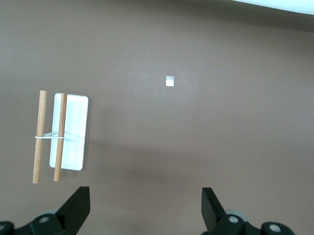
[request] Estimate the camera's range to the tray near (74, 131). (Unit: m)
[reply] approximately 0.604 m
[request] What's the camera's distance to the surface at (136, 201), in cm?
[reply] approximately 62.3 cm
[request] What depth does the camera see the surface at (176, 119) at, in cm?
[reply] approximately 60.8 cm
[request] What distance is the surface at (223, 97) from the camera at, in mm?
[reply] approximately 603 mm
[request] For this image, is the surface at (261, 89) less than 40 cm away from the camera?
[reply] nope
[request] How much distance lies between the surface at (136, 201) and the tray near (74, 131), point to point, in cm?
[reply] approximately 30.3 cm
